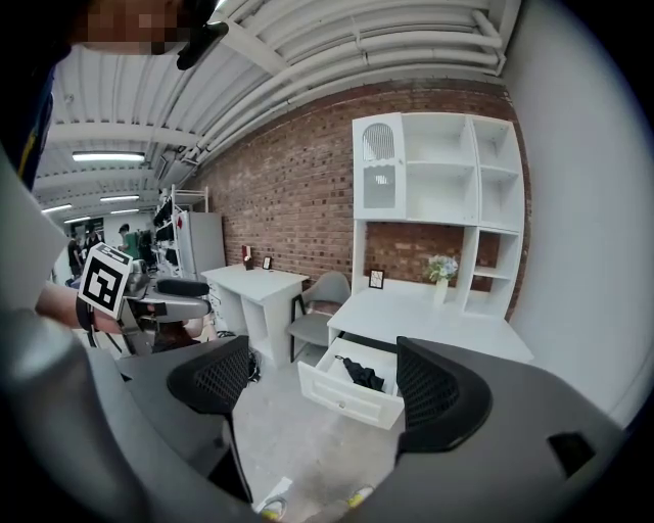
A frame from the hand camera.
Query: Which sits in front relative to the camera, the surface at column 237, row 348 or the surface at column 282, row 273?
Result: the surface at column 237, row 348
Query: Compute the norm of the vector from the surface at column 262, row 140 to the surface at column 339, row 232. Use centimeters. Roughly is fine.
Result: 144 cm
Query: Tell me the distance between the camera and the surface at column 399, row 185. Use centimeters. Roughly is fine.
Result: 73 cm
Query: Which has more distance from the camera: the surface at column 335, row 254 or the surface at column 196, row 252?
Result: the surface at column 196, row 252
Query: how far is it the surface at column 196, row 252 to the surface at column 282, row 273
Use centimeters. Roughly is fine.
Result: 127 cm
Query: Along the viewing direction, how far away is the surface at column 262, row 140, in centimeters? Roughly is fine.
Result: 144 cm
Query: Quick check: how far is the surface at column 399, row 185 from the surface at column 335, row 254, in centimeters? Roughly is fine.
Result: 76 cm
